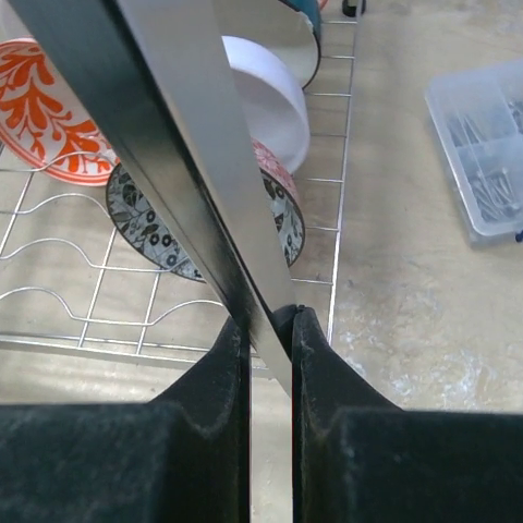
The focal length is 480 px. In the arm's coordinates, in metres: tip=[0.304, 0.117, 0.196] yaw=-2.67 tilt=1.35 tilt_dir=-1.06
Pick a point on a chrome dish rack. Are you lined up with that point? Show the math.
Chrome dish rack: pixel (68, 283)
Spot straight below the gripper: (319, 412)
Offset right in the image ≈ -0.195 m
Offset up in the image ≈ 0.102 m
Image right, in the arm's axes = (cos(yaw), sin(yaw)) = (cos(-2.67), sin(-2.67)) = (-0.891, -0.454)
Image up, in the arm's axes = (-sin(yaw), cos(yaw)) = (0.454, -0.891)
Move = offset right · image right + offset up · image up = -0.195 · (-0.891, -0.454) + 0.102 · (0.454, -0.891) = (0.220, -0.002) m
Goal = tip + move = (0.304, 0.117) + (0.220, -0.002) = (0.524, 0.115) m
Distance to move = √(0.220² + (-0.002)²) = 0.220 m
Lined up (within 0.02 m)? 0.220 ≥ 0.02, so no
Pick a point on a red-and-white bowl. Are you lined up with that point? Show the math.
Red-and-white bowl: pixel (29, 109)
Spot straight below the gripper: (319, 412)
Offset right in the image ≈ -0.192 m
Offset up in the image ≈ 0.199 m
Image right, in the arm's axes = (cos(yaw), sin(yaw)) = (cos(-2.67), sin(-2.67)) = (-0.891, -0.454)
Image up, in the arm's axes = (-sin(yaw), cos(yaw)) = (0.454, -0.891)
Move = offset right · image right + offset up · image up = -0.192 · (-0.891, -0.454) + 0.199 · (0.454, -0.891) = (0.261, -0.090) m
Goal = tip + move = (0.304, 0.117) + (0.261, -0.090) = (0.565, 0.027) m
Distance to move = √(0.261² + (-0.090)²) = 0.276 m
Lined up (within 0.02 m)? 0.276 ≥ 0.02, so no
